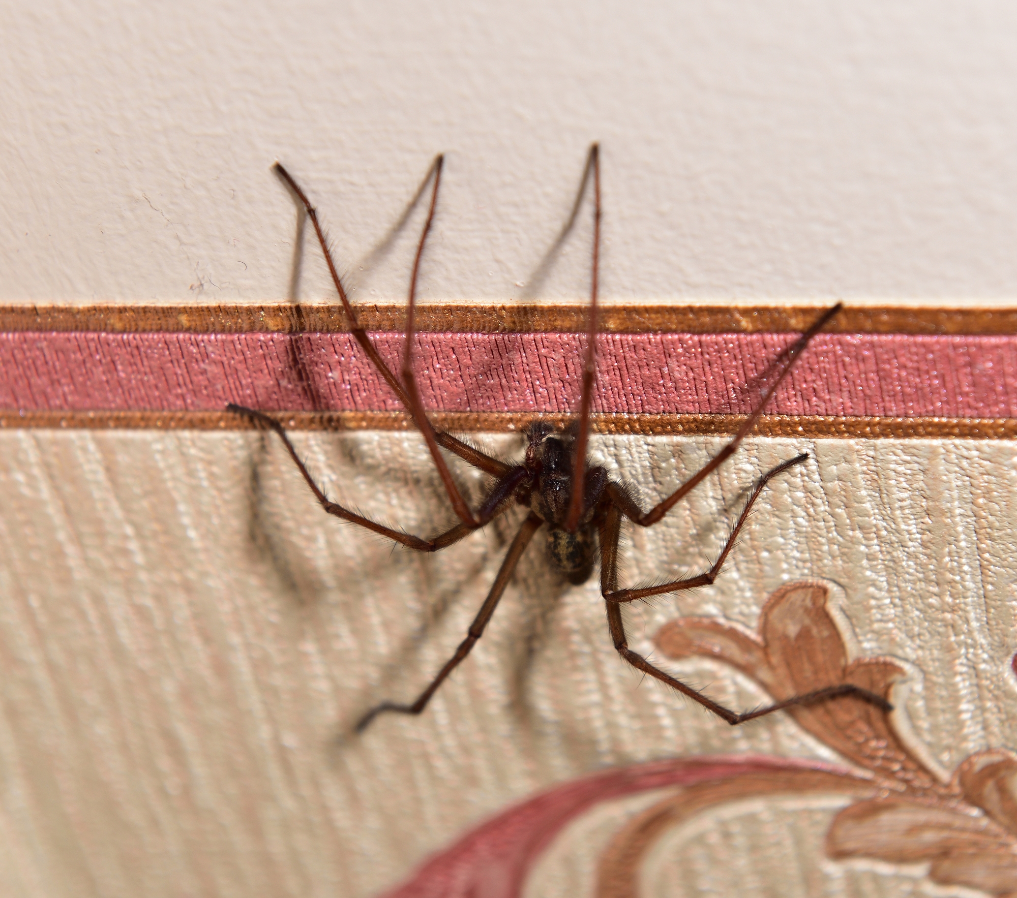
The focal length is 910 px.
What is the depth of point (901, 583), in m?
0.072
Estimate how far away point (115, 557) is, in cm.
8.4
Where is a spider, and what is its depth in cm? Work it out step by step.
Location: (547, 484)
Edge pixels: (277, 168), (888, 707)
Size in the image = √((888 - 277)² + (707 - 168)²) = 815 px
Actual size ≈ 6.8 cm
Depth = focal length × actual size / size in the image = 910 × 6.8 / 815 = 7.6 cm
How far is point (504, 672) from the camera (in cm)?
8.3
